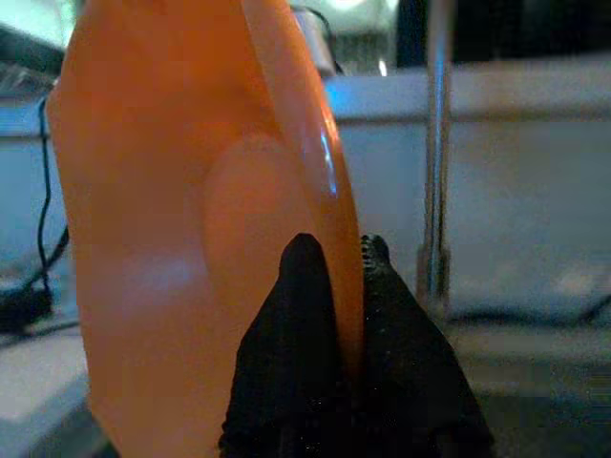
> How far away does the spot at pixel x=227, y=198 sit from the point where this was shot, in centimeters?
17.9
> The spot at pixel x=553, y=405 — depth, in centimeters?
29.1
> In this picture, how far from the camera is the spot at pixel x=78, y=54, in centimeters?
16.6
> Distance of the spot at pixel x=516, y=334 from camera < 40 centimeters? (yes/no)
Yes
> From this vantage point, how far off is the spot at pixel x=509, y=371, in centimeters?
29.6
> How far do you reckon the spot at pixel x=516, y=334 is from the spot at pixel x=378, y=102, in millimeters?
241
